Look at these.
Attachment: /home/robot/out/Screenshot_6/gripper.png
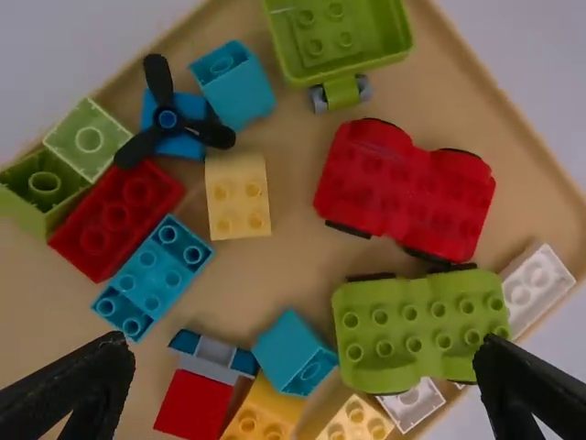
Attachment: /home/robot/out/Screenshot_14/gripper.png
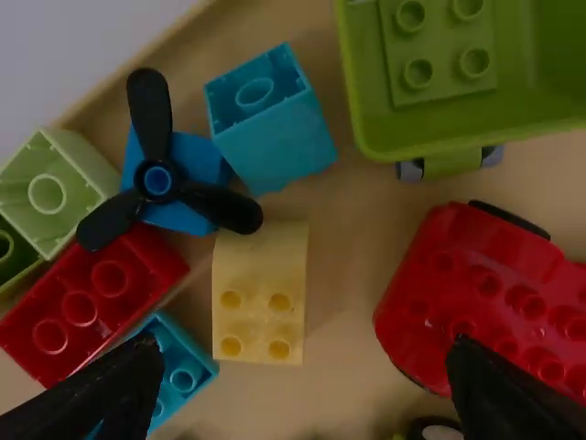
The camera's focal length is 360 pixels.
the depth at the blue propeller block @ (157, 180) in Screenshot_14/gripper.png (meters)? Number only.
0.111
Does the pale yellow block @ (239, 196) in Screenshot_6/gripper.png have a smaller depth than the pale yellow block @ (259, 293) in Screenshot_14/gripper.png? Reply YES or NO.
NO.
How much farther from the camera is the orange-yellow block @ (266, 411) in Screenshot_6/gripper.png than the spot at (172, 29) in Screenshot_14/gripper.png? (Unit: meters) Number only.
0.071
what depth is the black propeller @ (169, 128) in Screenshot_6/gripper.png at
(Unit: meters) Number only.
0.178
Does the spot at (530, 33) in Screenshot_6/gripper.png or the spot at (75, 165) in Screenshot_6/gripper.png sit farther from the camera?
spot at (530, 33) in Screenshot_6/gripper.png
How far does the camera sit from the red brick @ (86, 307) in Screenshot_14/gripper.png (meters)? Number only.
0.125
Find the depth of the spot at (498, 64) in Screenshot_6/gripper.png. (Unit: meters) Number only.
0.222
